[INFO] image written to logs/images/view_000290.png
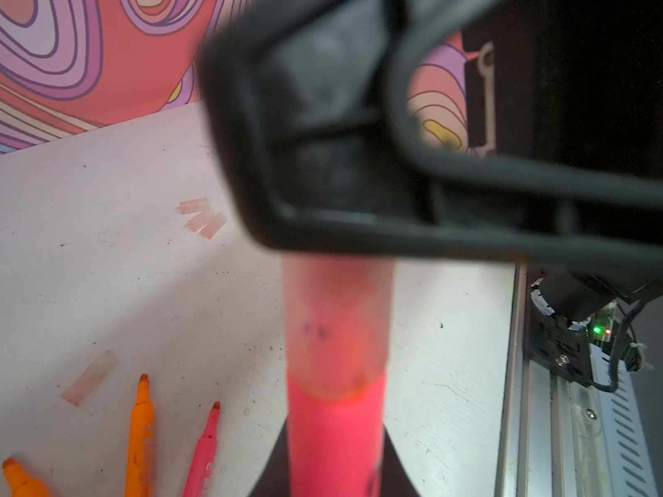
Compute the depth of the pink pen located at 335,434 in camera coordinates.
5.6 cm
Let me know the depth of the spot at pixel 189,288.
30.6 cm
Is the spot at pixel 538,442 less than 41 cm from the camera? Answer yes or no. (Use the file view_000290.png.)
yes
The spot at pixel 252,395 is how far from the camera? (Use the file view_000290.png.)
24.7 cm
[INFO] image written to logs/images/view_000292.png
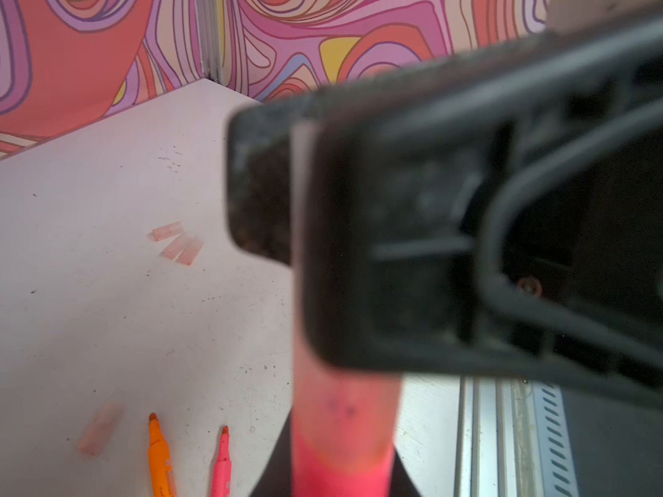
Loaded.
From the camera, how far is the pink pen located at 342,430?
5.5 cm
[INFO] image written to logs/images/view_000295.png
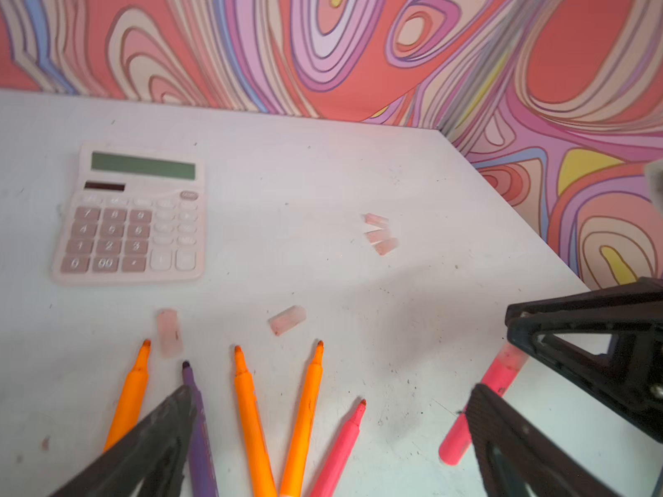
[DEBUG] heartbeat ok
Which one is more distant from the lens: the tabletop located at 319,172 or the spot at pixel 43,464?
the tabletop located at 319,172
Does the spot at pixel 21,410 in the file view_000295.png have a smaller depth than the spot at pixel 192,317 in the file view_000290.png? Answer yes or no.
yes
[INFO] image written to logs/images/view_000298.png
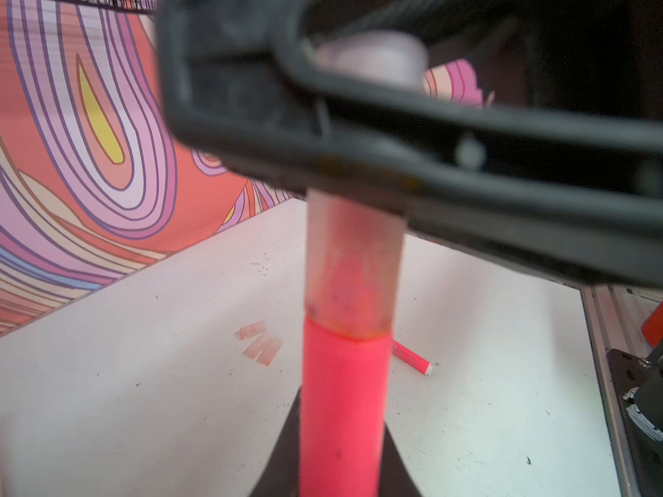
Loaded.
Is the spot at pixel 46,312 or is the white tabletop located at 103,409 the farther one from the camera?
the spot at pixel 46,312
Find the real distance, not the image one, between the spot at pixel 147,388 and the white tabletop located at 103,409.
4.3 cm
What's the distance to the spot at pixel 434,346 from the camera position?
40.3 cm
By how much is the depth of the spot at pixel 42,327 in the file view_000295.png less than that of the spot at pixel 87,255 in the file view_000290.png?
8.7 cm
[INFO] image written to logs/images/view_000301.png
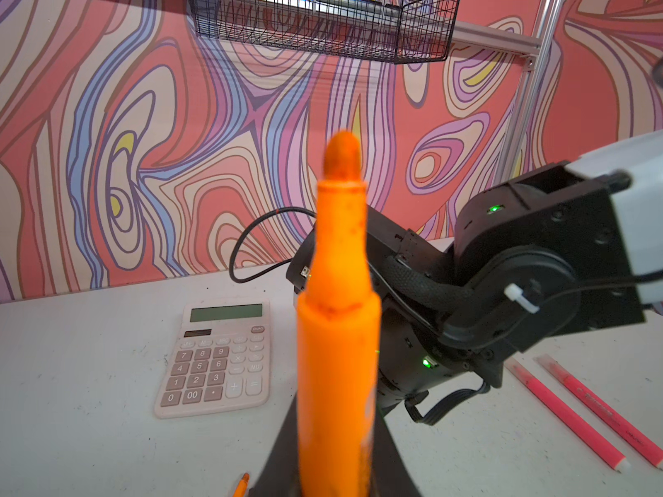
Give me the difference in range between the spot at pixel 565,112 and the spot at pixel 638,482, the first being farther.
38.5 cm
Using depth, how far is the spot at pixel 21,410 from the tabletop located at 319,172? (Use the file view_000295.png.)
41.0 cm
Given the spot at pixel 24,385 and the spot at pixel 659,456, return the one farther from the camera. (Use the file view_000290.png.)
the spot at pixel 659,456
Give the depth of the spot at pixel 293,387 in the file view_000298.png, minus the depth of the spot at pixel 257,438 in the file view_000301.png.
6.0 cm
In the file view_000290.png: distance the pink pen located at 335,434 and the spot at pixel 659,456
40.9 cm
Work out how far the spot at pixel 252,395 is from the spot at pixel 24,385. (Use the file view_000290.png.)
17.7 cm
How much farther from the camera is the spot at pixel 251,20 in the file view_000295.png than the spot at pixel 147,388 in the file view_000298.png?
11.0 cm
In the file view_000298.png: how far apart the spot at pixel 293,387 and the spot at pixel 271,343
7.1 cm
